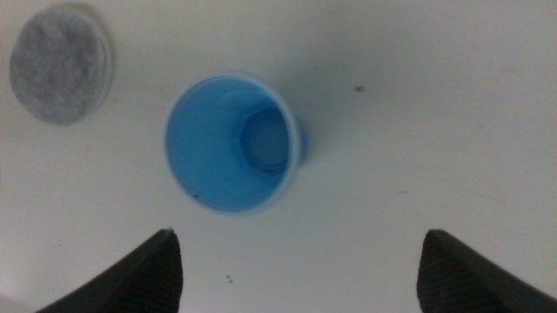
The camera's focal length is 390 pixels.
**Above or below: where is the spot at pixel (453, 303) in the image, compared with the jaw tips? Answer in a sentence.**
In the image, the spot at pixel (453, 303) is below the jaw tips.

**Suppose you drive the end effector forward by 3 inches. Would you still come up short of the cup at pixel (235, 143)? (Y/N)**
Y

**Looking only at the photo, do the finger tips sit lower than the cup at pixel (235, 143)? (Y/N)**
Y.

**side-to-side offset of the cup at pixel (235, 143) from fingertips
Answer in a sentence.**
With respect to the gripper tips, the lateral displacement of the cup at pixel (235, 143) is 1.4 inches to the left.

